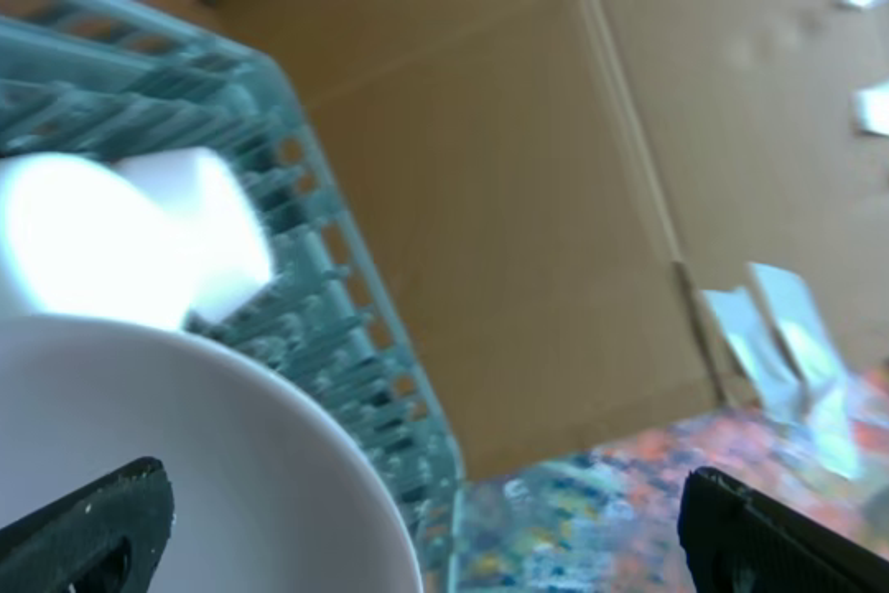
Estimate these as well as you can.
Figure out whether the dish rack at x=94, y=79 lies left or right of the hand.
Left.

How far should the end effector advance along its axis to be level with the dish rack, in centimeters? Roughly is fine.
32 cm.

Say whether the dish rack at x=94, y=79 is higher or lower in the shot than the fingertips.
Higher.

